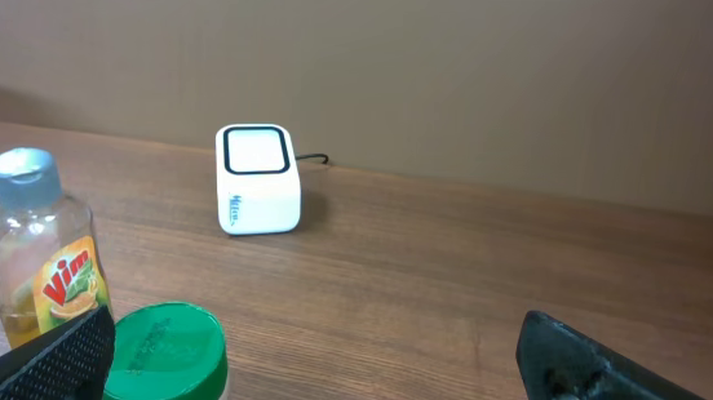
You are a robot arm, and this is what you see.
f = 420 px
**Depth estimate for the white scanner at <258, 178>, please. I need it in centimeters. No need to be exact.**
Around 45 centimeters

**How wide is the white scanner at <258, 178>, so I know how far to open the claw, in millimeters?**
Around 88 millimeters

